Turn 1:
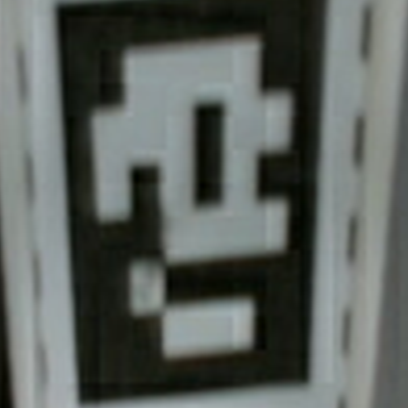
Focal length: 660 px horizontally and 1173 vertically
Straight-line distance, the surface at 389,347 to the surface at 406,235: 1.4 centimeters.
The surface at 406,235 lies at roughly 14.0 centimeters from the camera.
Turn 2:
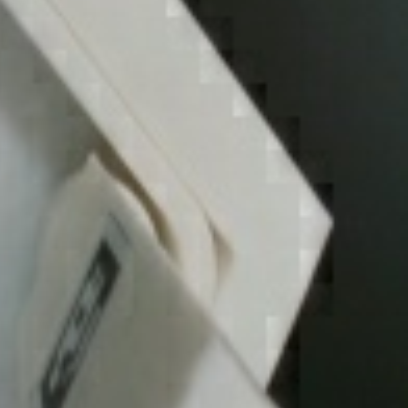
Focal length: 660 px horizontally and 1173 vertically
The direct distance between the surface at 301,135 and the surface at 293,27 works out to 1.9 centimeters.
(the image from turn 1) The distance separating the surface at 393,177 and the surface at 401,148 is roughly 0.4 centimeters.
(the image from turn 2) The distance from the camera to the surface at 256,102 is 20.6 centimeters.
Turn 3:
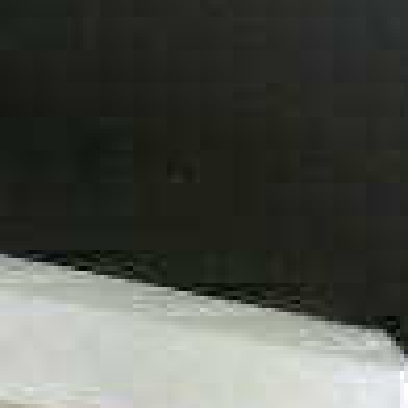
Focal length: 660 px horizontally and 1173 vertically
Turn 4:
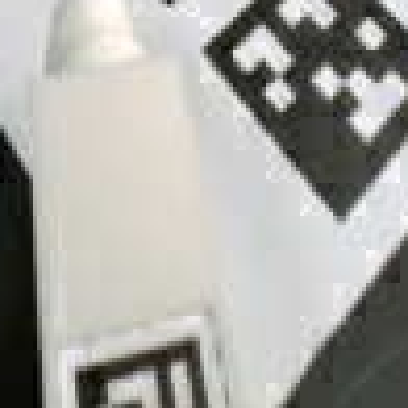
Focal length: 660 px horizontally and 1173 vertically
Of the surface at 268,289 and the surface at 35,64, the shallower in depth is the surface at 268,289.
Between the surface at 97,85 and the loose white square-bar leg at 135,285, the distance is 2.9 centimeters.
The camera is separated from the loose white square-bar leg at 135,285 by 10.7 centimeters.
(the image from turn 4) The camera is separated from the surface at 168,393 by 10.0 centimeters.
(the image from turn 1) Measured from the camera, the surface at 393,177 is 13.7 centimeters away.
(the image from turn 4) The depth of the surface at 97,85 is 12.6 centimeters.
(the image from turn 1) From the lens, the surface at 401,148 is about 13.6 centimeters away.
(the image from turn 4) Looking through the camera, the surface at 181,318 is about 10.5 centimeters away.
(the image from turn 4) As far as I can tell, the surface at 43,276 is 10.7 centimeters from the camera.
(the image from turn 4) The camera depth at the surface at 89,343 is 10.2 centimeters.
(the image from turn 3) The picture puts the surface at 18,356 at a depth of 20.2 centimeters.
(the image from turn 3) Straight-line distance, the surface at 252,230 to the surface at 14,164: 8.5 centimeters.
